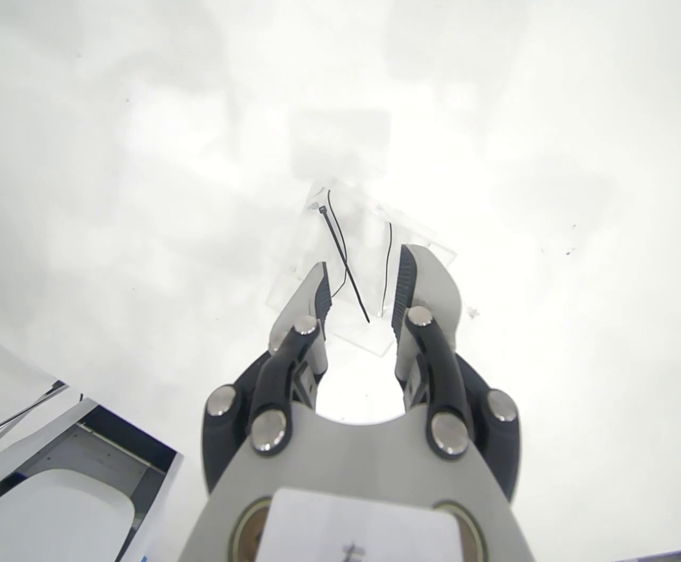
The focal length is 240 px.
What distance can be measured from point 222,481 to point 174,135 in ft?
0.65

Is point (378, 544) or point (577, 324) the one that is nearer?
point (378, 544)

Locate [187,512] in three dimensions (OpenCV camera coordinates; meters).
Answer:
(-0.345, 0.494, 0.468)

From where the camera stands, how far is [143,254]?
199mm

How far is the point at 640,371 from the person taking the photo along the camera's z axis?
20.4cm

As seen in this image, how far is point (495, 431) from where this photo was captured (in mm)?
62

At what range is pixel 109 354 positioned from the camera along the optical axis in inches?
9.70

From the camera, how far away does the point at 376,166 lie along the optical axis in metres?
0.16

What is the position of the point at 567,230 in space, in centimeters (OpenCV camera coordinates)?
(14.5, -2.3, 16.6)

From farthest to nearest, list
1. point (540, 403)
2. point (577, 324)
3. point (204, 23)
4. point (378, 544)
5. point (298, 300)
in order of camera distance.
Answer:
point (540, 403) > point (577, 324) > point (204, 23) > point (298, 300) > point (378, 544)

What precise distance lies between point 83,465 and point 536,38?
2.925ft

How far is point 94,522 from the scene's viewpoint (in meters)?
0.29

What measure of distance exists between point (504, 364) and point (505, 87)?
8.45 inches

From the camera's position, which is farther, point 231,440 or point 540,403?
point 540,403

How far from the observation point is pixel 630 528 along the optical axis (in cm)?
29.1

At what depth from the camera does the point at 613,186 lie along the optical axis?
153 millimetres

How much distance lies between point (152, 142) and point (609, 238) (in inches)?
12.79

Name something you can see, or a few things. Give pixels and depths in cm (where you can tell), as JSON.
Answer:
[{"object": "zip tie", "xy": [343, 263]}, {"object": "clear plastic sheet", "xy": [425, 240]}, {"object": "counter", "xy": [159, 158], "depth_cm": 16.8}]
